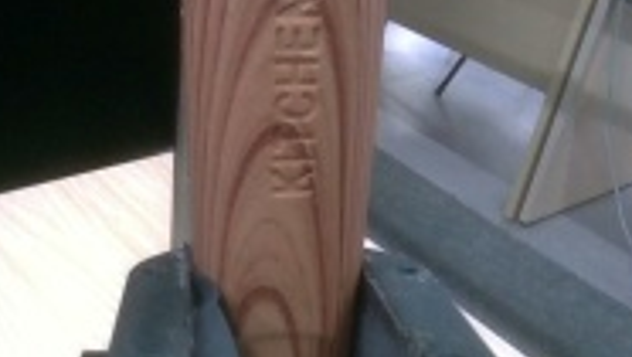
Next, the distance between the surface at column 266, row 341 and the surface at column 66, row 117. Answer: 64.6 centimeters
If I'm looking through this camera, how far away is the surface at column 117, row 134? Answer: 72.9 centimeters
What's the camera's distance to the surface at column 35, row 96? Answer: 66.7 centimeters
